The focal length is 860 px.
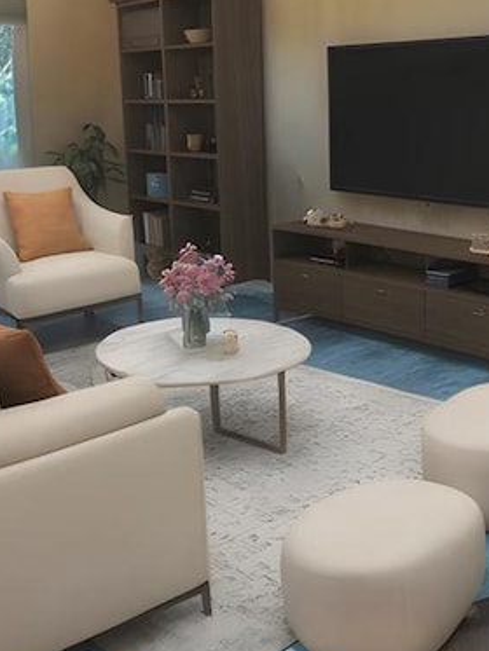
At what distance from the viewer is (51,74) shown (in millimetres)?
6954

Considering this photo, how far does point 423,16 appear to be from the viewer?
4.53 meters

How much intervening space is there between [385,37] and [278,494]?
2.84 meters

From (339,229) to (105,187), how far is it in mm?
2962

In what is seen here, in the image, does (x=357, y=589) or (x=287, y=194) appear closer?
(x=357, y=589)

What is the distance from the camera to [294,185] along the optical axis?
5.73 meters

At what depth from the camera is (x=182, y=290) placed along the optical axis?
3.49m

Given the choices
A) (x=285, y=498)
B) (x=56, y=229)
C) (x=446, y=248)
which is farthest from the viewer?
(x=56, y=229)

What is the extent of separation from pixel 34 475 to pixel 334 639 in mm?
840

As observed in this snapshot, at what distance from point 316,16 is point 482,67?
58.6 inches

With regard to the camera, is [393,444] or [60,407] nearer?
[60,407]

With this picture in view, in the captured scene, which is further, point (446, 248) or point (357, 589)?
point (446, 248)

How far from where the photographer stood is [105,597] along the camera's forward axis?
2.34 metres

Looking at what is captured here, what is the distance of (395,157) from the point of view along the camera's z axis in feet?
15.5

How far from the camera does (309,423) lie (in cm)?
380

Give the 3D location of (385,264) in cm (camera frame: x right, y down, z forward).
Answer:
(82, -36, 496)

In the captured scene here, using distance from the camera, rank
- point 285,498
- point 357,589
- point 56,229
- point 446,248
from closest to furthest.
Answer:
point 357,589
point 285,498
point 446,248
point 56,229

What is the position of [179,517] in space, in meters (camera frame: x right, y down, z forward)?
(-0.16, 0.50, 2.41)

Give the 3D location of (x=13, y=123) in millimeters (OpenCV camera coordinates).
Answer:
(-1826, -1629, 6940)

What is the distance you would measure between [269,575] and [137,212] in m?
4.46

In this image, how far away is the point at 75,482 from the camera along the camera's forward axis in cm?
220

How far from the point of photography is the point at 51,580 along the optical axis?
2230mm

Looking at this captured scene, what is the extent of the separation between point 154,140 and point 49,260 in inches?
61.8
